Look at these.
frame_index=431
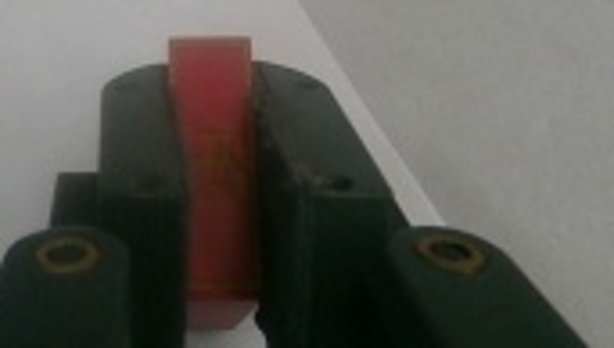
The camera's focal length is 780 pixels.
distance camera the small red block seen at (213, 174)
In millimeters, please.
97
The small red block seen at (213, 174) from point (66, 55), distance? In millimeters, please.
57
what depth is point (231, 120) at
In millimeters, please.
103
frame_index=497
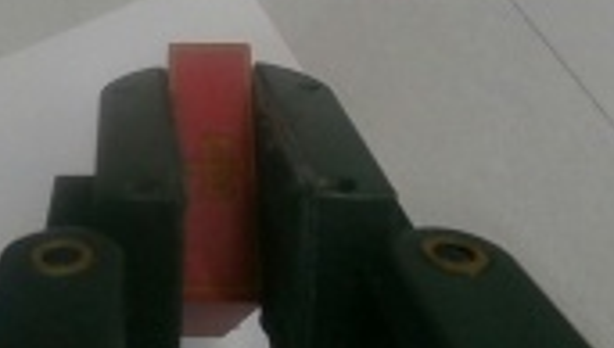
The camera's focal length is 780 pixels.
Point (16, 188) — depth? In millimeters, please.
157
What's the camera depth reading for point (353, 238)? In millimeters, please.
79
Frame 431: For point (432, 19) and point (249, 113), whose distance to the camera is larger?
point (432, 19)
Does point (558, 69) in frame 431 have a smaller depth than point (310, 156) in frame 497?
no
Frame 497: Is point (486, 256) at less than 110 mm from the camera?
yes
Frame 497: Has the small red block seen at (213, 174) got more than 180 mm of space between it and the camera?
no
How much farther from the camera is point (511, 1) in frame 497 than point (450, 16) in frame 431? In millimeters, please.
38
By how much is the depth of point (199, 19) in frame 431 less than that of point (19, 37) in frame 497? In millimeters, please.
26
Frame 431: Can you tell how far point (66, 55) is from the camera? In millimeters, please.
139
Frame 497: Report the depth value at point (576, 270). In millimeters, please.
167
